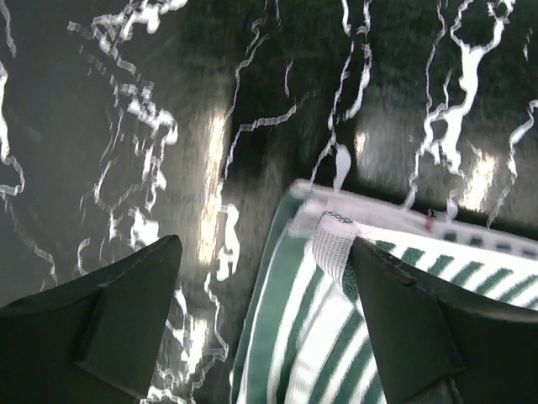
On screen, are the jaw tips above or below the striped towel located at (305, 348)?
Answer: above
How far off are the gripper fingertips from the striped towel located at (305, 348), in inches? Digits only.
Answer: 3.8
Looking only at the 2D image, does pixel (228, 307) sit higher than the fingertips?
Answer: no
